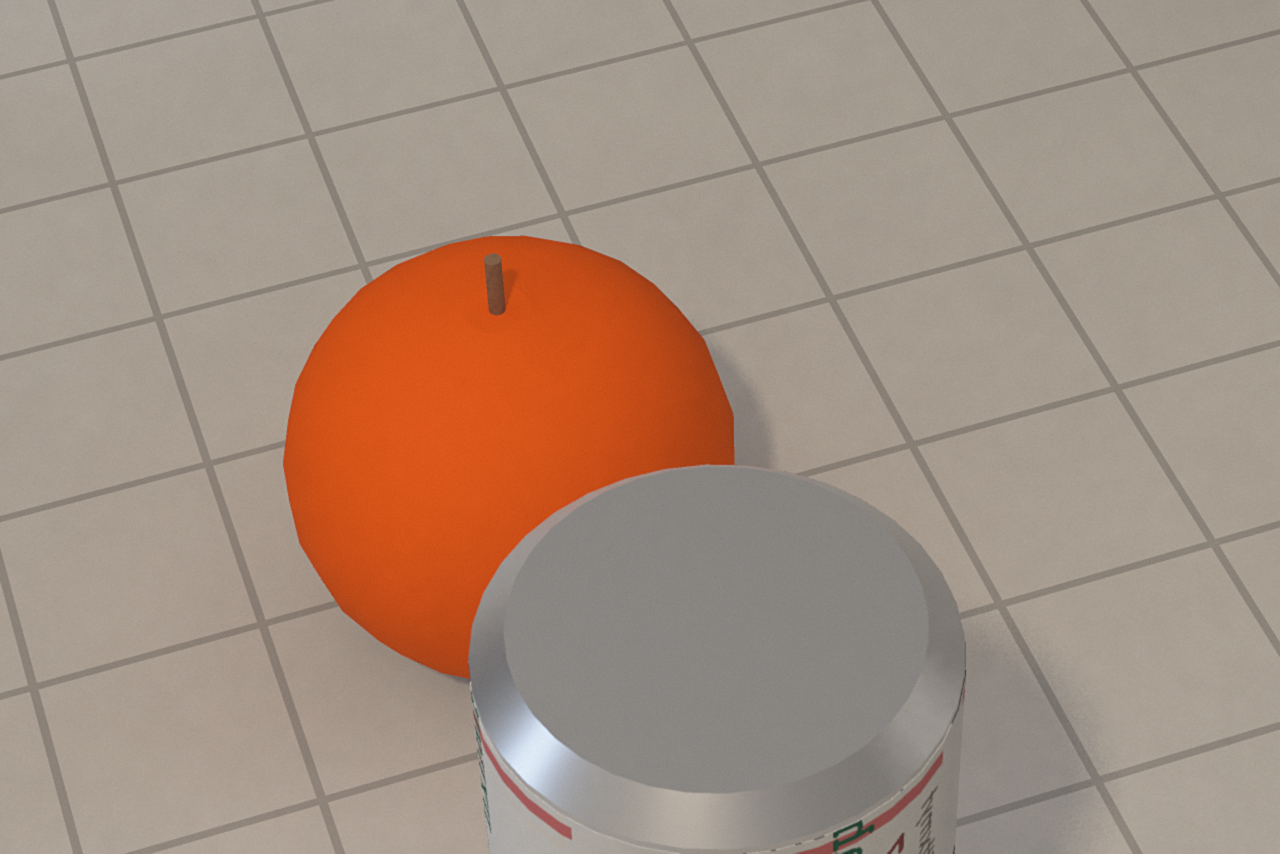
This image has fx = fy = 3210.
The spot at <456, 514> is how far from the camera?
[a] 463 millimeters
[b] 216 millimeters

a

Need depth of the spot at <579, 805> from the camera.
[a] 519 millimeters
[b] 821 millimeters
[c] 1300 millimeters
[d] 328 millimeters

d

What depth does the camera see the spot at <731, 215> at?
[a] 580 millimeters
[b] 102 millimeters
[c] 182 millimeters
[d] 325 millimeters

a

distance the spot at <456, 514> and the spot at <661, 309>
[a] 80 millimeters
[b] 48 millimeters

b

